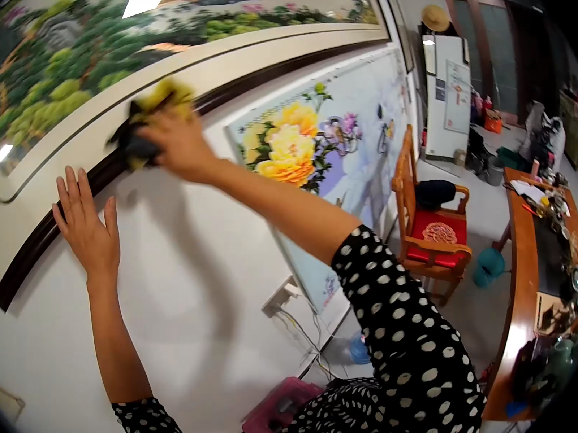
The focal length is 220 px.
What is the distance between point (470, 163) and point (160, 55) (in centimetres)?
310.0

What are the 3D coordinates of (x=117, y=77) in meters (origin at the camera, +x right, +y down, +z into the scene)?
(-0.287, -0.236, 0.235)

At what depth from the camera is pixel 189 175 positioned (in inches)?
11.36

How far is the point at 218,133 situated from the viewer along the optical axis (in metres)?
0.458

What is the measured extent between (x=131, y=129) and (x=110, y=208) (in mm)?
125

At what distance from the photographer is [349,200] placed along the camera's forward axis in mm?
1009

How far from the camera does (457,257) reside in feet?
3.106

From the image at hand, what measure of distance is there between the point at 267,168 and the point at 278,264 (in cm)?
33.6

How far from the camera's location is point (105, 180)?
0.256 meters

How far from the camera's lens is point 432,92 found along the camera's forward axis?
203.5 cm

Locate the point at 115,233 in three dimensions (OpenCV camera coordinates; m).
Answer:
(-0.251, 0.029, 0.250)

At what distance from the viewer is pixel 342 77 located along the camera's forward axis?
0.758 metres

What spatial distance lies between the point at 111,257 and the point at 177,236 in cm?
21.8

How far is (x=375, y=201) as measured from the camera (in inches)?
52.86

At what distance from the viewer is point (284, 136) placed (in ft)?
1.933

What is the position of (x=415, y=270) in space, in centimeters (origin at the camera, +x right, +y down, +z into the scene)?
(82.4, 35.6, 124.8)

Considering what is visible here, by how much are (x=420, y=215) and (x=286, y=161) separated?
47.99 inches
